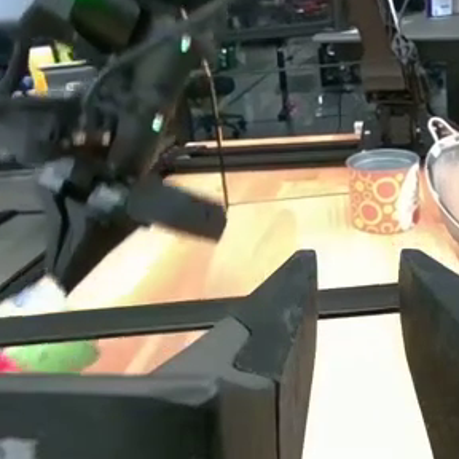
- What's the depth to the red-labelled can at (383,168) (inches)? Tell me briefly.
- From the viewpoint of this photo, the red-labelled can at (383,168) is 17.8 inches away.
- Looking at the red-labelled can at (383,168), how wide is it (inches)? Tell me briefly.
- The width of the red-labelled can at (383,168) is 2.3 inches.
